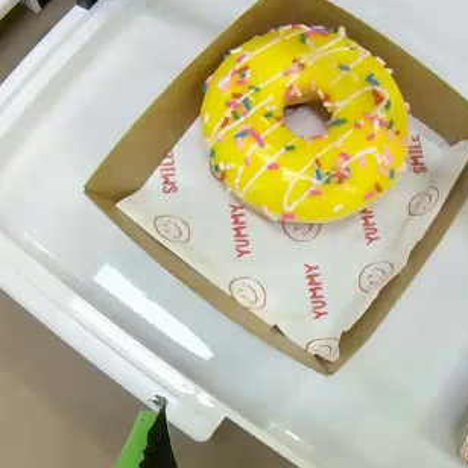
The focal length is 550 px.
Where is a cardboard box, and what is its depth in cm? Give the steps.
Location: (435, 101)
Edge pixels: (176, 78), (423, 263)
Span in pixels = sqrt((423 - 176)^2 + (263 - 78)^2) = 309 px
Actual span: about 13.5 cm
Depth = focal length * actual span / span in pixels = 550 * 13.5 / 309 = 24.0 cm
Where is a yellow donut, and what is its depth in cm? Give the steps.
Location: (319, 177)
Edge pixels: (202, 123), (407, 123)
Span in pixels = 407 - 202 = 205 px
Actual span: about 9.2 cm
Depth = focal length * actual span / span in pixels = 550 * 9.2 / 205 = 24.7 cm
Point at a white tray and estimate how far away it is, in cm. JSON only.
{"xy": [368, 427], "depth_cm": 24.1}
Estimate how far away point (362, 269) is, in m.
0.253
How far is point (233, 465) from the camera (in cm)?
24.0
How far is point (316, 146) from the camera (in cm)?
22.5
